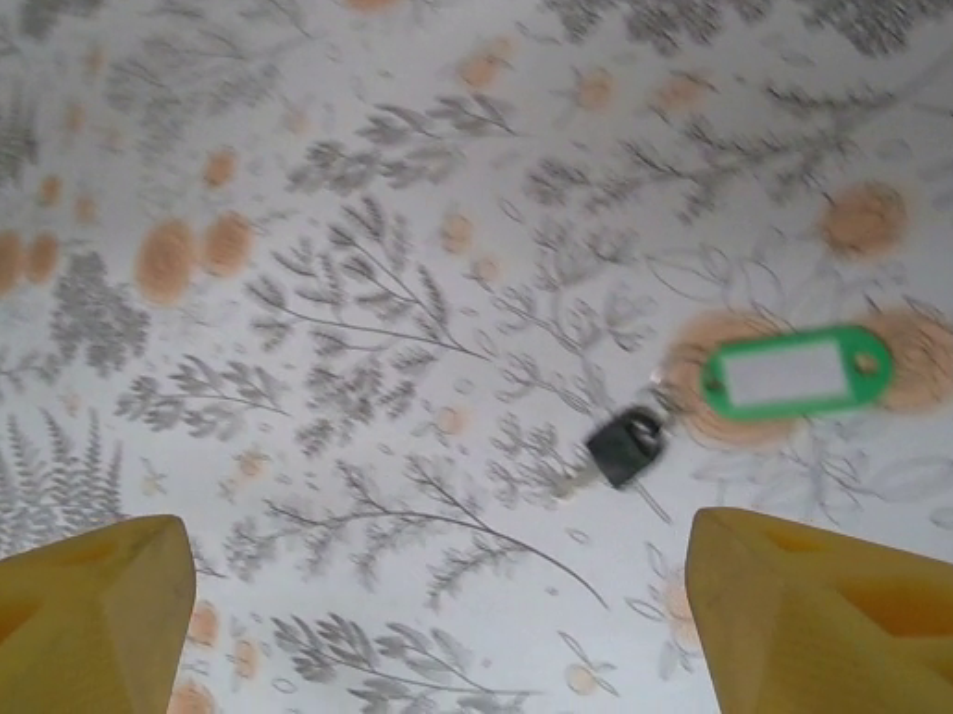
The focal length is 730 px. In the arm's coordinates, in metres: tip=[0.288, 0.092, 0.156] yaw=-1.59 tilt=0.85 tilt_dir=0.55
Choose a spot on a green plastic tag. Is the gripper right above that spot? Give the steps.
Green plastic tag: at (839, 367)
Going straight down, the gripper lands at: (689, 488)
Error right in the image ≈ 0.043 m
Error up in the image ≈ 0.032 m
Image right, in the arm's axes = (cos(yaw), sin(yaw)) = (cos(-1.59), sin(-1.59)) = (-0.019, -1.000)
Image up, in the arm's axes = (-sin(yaw), cos(yaw)) = (1.000, -0.019)
Move = error right · image right + error up · image up = 0.043 · (-0.019, -1.000) + 0.032 · (1.000, -0.019) = (0.031, -0.044) m
Goal = tip + move = (0.288, 0.092) + (0.031, -0.044) = (0.319, 0.048) m
Distance to move = √(0.031² + (-0.044)²) = 0.054 m
Lined up (within 0.02 m)? 0.054 ≥ 0.02, so no
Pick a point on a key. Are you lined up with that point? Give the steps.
Key: at (624, 446)
Going straight down, the gripper lands at: (689, 488)
Error right in the image ≈ -0.017 m
Error up in the image ≈ 0.013 m
Image right, in the arm's axes = (cos(yaw), sin(yaw)) = (cos(-1.59), sin(-1.59)) = (-0.019, -1.000)
Image up, in the arm's axes = (-sin(yaw), cos(yaw)) = (1.000, -0.019)
Move = error right · image right + error up · image up = -0.017 · (-0.019, -1.000) + 0.013 · (1.000, -0.019) = (0.013, 0.017) m
Goal = tip + move = (0.288, 0.092) + (0.013, 0.017) = (0.301, 0.109) m
Distance to move = √(0.013² + 0.017²) = 0.021 m
Lined up (within 0.02 m)? 0.021 ≥ 0.02, so no
